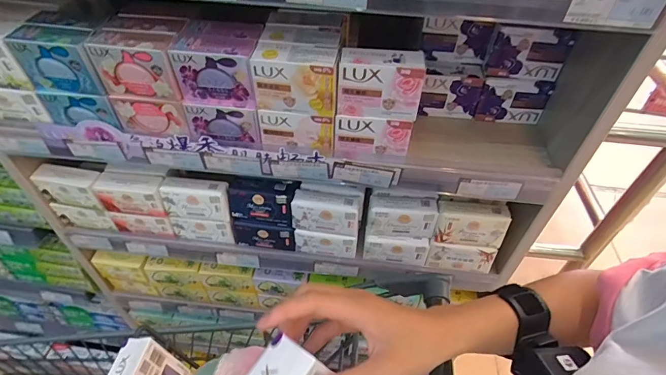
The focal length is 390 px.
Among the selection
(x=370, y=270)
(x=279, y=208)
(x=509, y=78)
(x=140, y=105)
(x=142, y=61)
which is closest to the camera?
(x=142, y=61)

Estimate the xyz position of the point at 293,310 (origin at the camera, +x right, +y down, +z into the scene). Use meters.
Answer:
(-0.028, 0.087, 0.276)

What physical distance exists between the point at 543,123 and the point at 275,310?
1.591ft

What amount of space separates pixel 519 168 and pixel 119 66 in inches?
19.23

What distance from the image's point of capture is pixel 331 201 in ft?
1.92

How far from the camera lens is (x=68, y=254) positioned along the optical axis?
75.9 cm

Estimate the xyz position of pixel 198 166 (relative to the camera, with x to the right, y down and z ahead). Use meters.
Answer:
(-0.181, -0.028, 0.528)

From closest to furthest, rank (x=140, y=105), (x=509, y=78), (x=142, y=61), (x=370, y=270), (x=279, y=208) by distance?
(x=142, y=61)
(x=140, y=105)
(x=509, y=78)
(x=279, y=208)
(x=370, y=270)

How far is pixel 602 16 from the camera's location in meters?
0.35

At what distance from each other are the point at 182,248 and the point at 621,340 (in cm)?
62.6

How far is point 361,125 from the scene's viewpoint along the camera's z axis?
463 millimetres

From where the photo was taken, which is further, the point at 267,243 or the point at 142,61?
the point at 267,243

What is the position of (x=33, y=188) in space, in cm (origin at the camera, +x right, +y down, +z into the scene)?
(-47.0, 0.1, 61.6)

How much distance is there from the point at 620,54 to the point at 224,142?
46.5 cm

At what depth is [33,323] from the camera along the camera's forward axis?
1043 mm

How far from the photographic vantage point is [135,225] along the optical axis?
0.66 m

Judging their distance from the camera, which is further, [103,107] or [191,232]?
[191,232]

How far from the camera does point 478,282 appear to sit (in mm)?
665

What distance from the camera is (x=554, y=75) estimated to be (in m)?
0.53

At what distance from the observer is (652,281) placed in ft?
1.02

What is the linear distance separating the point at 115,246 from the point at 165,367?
0.31 m

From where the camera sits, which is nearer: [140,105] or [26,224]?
[140,105]

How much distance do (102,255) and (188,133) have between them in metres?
0.42
